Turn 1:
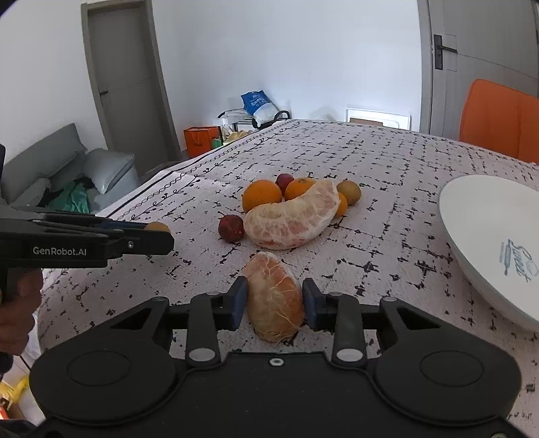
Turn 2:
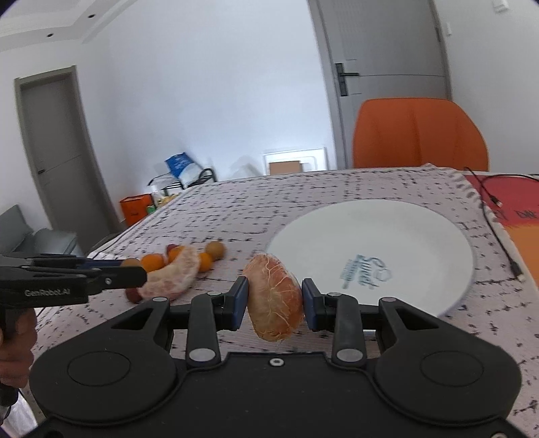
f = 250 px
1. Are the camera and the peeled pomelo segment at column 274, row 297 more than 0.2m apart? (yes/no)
No
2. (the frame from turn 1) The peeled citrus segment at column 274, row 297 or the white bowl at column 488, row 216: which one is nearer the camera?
The peeled citrus segment
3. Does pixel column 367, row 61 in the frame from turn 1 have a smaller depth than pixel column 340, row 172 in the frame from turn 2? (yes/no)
No
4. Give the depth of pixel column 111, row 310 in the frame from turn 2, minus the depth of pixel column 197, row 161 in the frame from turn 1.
-0.16m
